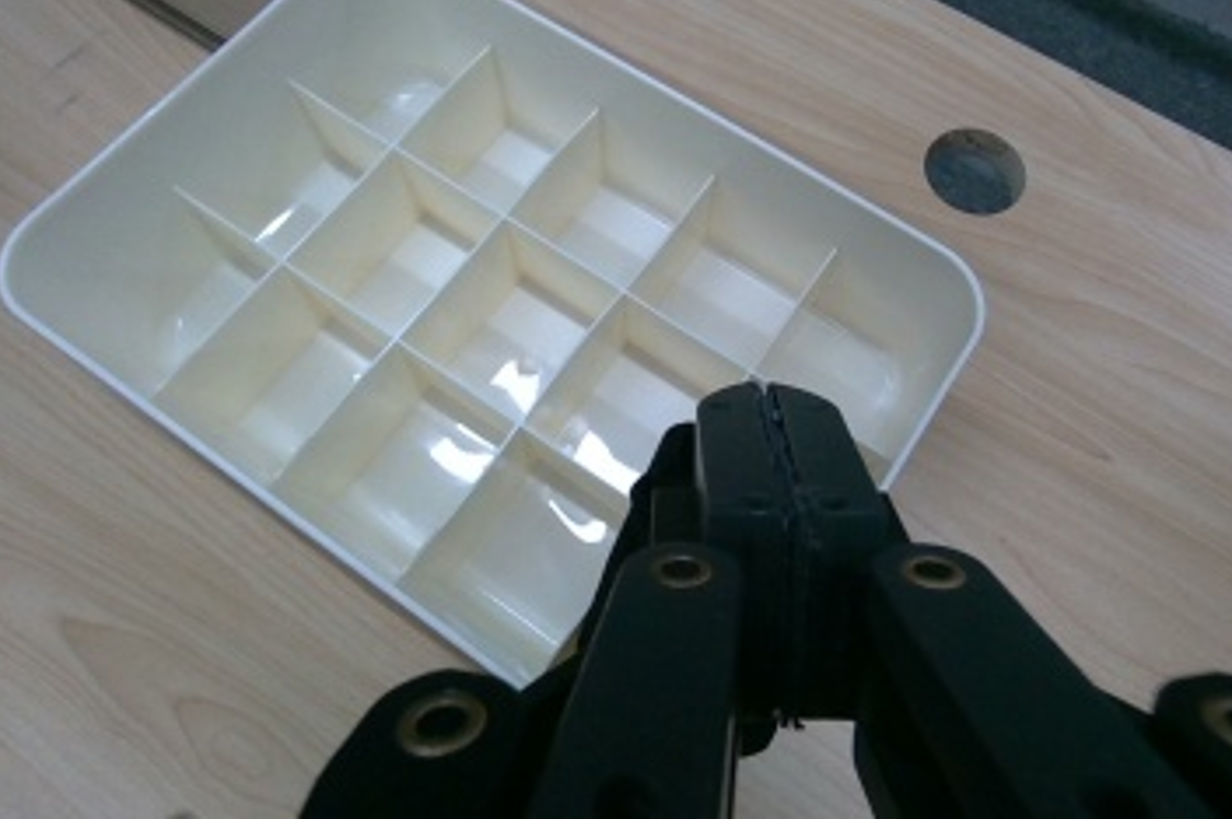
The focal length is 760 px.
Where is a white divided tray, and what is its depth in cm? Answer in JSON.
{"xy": [421, 260], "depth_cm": 34.2}
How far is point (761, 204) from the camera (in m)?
0.304
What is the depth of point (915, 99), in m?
0.384
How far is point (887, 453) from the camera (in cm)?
28.4
